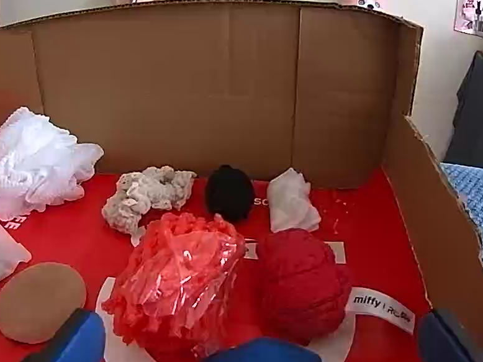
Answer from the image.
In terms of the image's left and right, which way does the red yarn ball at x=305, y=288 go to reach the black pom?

left

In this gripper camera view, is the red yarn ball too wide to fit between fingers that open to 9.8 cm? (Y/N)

N

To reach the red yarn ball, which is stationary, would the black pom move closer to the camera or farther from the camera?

closer

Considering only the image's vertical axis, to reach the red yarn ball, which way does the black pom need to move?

down

